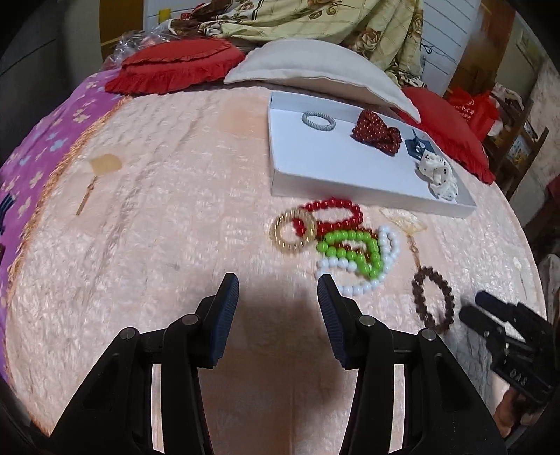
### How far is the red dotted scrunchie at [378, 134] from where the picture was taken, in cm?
About 28.0 centimetres from the camera.

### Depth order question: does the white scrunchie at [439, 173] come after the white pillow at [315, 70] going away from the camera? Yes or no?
no

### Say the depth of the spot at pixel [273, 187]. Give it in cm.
That's 20.4 centimetres.

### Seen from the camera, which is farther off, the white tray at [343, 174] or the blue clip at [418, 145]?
The blue clip.

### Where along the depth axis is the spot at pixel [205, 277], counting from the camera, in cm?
Estimated at 15.7 centimetres.

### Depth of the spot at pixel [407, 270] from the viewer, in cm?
It's 19.0 centimetres away.

